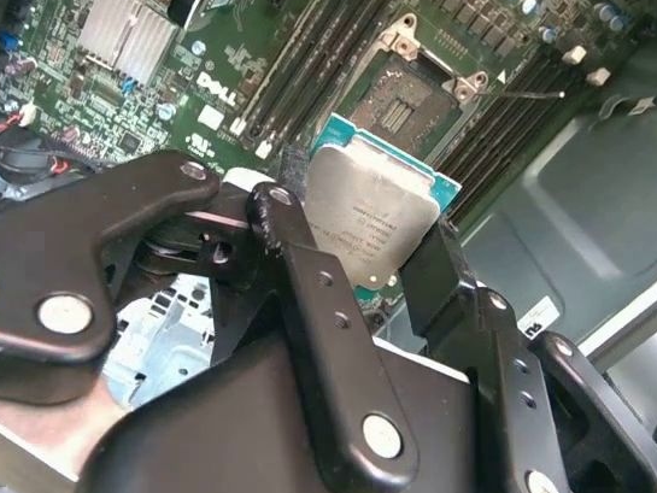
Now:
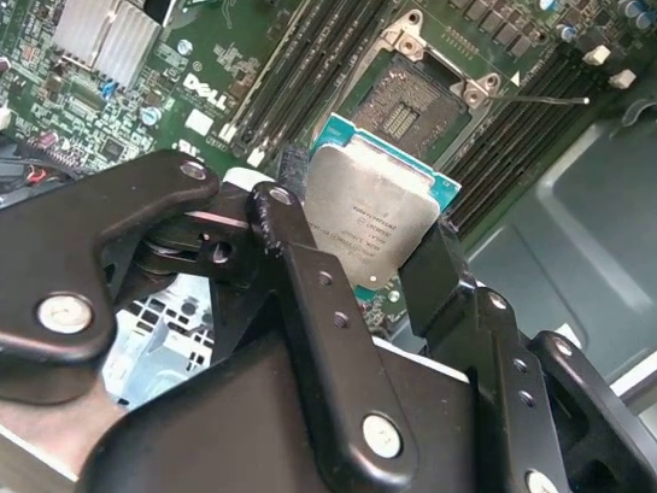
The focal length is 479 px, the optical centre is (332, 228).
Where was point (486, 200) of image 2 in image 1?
[476, 189]
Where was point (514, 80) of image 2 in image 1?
[500, 77]
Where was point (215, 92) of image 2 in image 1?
[225, 89]
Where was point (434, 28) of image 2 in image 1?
[427, 30]
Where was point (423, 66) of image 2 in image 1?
[417, 65]
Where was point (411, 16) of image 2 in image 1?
[406, 19]
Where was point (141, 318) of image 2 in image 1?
[155, 302]
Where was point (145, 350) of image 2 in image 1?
[161, 328]
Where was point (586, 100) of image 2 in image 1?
[562, 93]
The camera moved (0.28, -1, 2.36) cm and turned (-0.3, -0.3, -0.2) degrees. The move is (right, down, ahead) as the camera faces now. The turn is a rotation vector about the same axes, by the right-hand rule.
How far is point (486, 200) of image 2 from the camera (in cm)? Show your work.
Match in image 1: (476, 189)
Lens distortion: small
Without the rotation = (476, 189) rotated by (0.3, 0.3, 0.2) degrees = (479, 187)
Shift in y = 187 - 200 = -13 px
Pixels from centre = 187 - 228 = -41 px
Depth = (focal length * move down - pixels from centre * move ahead) / shift = (479 * (-1) - (-41) * 2.36) / (-13) = (-479 - (-96.76)) / (-13) = -382.24 / (-13) = 29.4 cm
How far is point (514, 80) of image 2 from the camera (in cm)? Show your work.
Match in image 1: (500, 77)
Lens distortion: small
Without the rotation = (500, 77) rotated by (0.3, 0.3, 0.2) degrees = (504, 75)
Shift in x = 504 - 514 = -10 px
Pixels from centre = 504 - 332 = 172 px
Depth = (focal length * move right - pixels from centre * move ahead) / shift = (479 * 0.28 - 172 * 2.36) / (-10) = (134.12 - 405.92) / (-10) = -271.8 / (-10) = 27.2 cm
